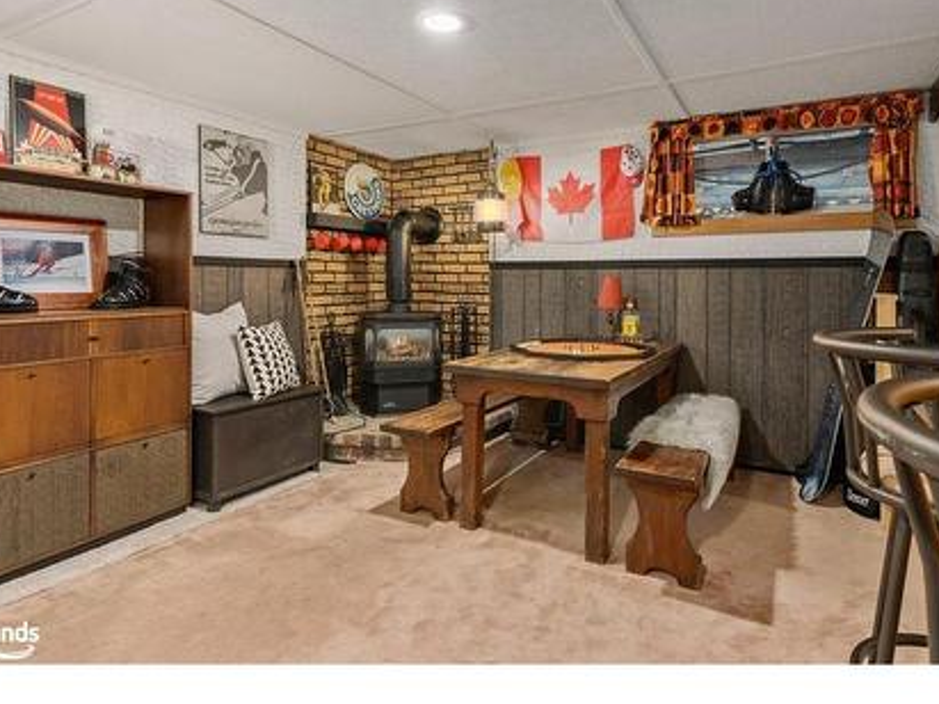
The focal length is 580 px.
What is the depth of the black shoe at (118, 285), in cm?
312.3
